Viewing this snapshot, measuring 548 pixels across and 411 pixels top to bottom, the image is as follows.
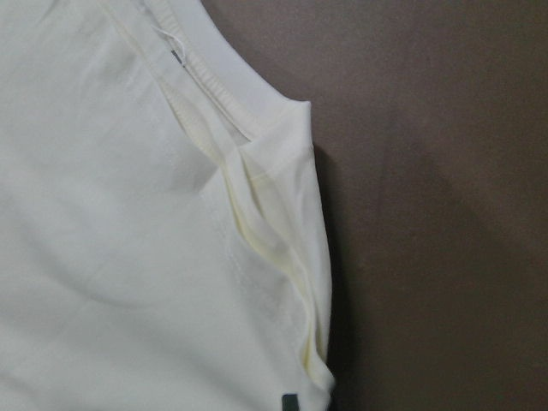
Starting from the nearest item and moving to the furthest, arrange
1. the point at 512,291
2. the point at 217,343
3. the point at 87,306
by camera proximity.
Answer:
1. the point at 512,291
2. the point at 217,343
3. the point at 87,306

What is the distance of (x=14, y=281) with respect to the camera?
24.9 cm

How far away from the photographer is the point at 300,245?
194 mm

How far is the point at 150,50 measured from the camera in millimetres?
234

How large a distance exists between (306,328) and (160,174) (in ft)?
0.39

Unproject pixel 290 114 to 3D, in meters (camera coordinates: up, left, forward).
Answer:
(0.048, -0.008, 0.209)

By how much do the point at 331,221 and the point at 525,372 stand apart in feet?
0.37

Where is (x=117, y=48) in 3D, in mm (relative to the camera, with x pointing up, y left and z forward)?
(94, 95, 239)

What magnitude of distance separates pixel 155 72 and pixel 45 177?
0.10 meters

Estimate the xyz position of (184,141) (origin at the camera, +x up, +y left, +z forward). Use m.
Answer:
(0.035, 0.051, 0.223)

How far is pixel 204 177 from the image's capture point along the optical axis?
0.22m

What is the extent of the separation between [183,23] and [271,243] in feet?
0.45

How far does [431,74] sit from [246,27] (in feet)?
0.34

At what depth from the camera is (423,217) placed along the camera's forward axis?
0.639ft

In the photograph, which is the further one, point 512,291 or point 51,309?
point 51,309

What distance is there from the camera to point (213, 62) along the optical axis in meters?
0.22

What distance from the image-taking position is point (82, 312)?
234 millimetres

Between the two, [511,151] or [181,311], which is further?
[181,311]

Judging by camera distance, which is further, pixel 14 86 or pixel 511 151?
pixel 14 86

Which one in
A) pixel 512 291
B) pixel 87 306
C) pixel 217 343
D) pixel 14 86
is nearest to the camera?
pixel 512 291

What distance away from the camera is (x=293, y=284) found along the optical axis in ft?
0.62

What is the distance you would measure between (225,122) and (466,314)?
6.14 inches

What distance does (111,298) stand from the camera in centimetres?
22.9
